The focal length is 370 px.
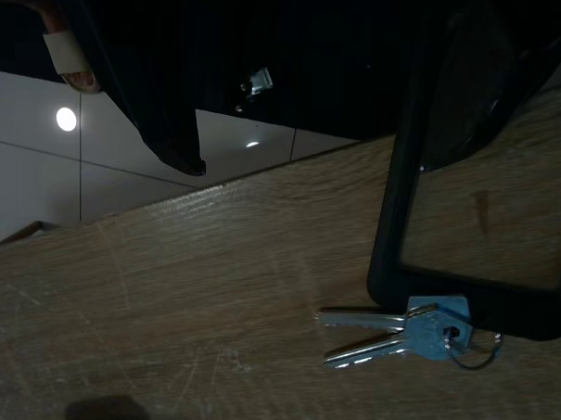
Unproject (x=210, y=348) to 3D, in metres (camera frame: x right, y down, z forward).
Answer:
(-0.036, 0.071, 0.187)

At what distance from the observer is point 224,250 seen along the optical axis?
0.552 ft

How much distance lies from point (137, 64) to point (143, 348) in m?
0.178

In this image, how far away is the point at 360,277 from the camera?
15.1 centimetres

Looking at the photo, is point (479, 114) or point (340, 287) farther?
point (340, 287)

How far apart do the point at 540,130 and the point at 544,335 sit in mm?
71

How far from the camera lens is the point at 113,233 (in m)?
0.186

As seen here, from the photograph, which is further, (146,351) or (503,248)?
(146,351)

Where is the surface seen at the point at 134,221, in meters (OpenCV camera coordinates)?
(-0.071, 0.005, 0.179)

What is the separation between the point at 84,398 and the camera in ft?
0.773

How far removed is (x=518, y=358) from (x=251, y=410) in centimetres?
12.8

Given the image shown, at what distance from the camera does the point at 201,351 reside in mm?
190

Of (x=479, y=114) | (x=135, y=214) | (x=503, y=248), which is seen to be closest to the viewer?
(x=479, y=114)

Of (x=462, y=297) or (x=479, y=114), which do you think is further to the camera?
(x=462, y=297)

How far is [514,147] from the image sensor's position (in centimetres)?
11.7

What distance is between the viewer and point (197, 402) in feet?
0.664

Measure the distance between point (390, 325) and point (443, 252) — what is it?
0.036 m

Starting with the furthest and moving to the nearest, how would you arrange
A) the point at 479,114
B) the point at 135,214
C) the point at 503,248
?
the point at 135,214, the point at 503,248, the point at 479,114

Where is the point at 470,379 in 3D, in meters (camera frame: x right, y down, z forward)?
(0.077, 0.069, 0.146)

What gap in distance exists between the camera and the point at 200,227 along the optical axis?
169 millimetres

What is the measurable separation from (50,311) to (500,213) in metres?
0.242

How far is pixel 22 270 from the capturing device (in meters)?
0.216

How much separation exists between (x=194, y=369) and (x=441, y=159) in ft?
0.542
